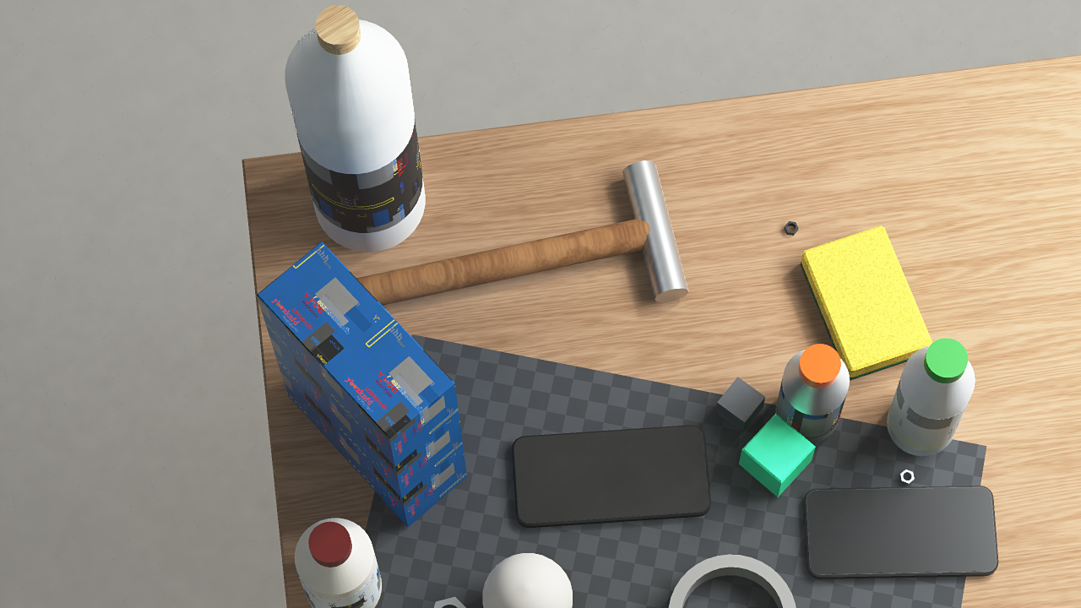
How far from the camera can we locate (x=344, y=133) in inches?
74.59

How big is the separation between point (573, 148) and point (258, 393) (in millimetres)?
1007

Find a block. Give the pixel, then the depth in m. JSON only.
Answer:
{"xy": [776, 455], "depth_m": 2.003}

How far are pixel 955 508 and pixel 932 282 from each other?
0.186 metres

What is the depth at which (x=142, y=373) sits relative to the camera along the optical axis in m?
3.064

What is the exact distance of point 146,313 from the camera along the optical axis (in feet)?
10.138

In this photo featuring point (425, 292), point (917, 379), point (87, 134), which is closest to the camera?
point (917, 379)

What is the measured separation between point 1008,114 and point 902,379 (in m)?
0.299

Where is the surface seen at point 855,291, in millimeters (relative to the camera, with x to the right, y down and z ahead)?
(243, -9, 2064)

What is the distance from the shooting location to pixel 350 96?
1.870 meters

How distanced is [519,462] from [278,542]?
1006mm

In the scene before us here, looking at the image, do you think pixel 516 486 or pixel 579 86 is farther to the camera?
pixel 579 86

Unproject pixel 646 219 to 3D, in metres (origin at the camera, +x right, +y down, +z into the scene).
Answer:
(0.083, -0.065, 2.087)

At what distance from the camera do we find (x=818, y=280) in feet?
6.782

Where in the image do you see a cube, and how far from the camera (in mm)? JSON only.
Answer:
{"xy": [740, 404], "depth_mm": 2031}

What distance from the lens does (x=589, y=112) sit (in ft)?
10.408

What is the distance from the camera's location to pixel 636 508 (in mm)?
2022

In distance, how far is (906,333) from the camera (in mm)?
2051

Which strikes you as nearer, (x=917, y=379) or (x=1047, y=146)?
(x=917, y=379)
